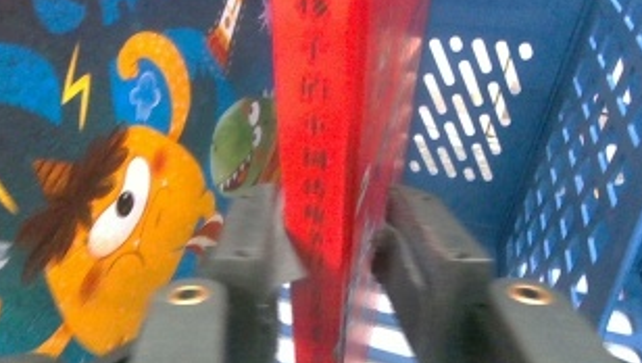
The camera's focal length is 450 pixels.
### Need the closer of pixel [82, 113] and pixel [109, 341] to the camera.
pixel [82, 113]

### Where in the image do you see the dark blue cartoon cover, and how far from the camera (in m)?
[57, 149], 0.12 metres

### Say the depth of pixel [265, 15]. Report lengths in m. Just the number.
0.22

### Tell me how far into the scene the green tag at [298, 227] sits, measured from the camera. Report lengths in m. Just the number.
Not found

